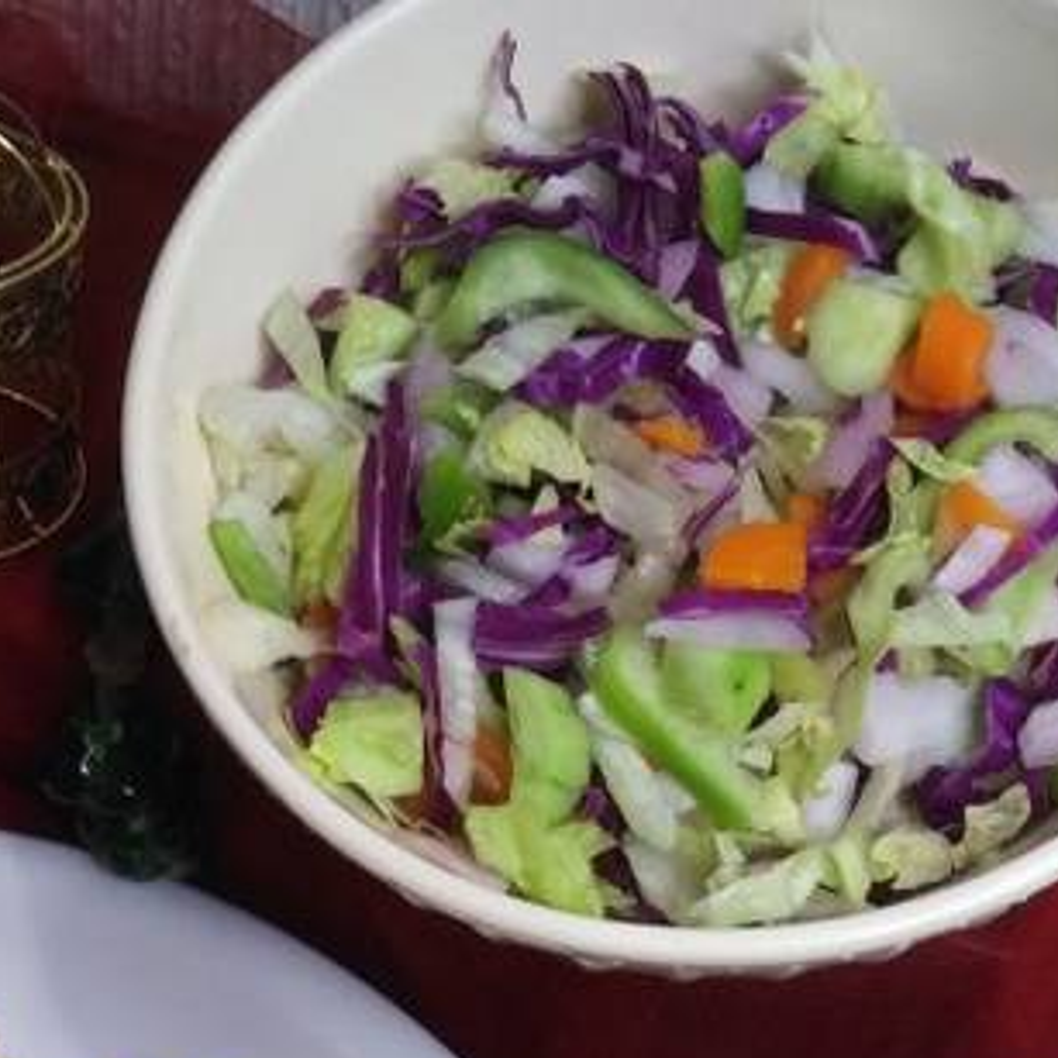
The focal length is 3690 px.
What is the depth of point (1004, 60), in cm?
59.9
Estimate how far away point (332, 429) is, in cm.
59.7
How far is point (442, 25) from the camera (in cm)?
60.0
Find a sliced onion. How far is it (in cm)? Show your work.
Location: (456, 694)
Opposite edges: (456, 601), (460, 808)
Apparent size = √((460 − 456)² + (808 − 601)²) = 207 px
Physical size ≈ 3.2 cm
Depth = focal length × physical size / apparent size = 3690 × 3.2 / 207 = 57.0 cm
